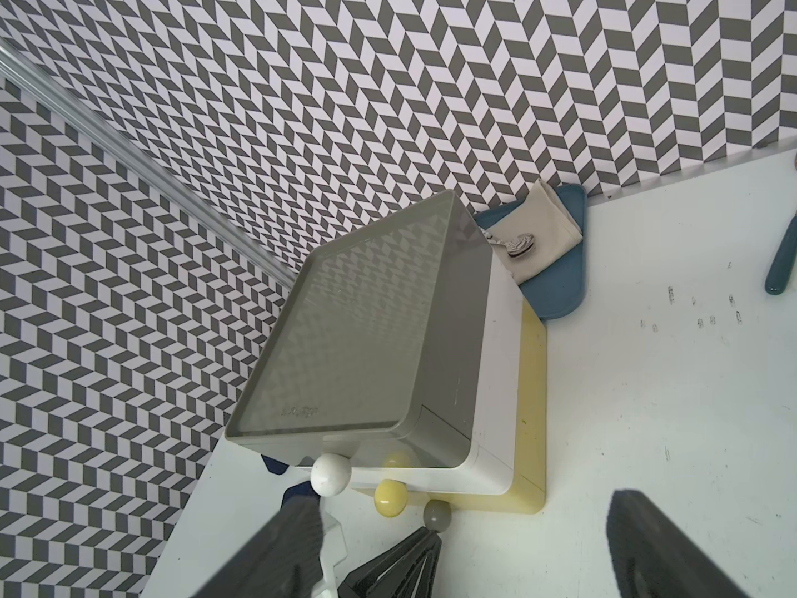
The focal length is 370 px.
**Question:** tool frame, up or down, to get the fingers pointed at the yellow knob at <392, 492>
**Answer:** Down

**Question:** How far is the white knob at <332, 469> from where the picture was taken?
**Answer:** 26.2 cm

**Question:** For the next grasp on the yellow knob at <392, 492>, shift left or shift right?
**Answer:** Left

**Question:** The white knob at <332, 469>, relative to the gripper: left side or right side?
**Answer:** Left

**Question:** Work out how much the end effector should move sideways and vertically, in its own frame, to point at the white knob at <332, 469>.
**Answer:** Left by 7.6 cm and down by 13.3 cm

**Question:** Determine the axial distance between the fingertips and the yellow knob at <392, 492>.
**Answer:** 14.5 cm

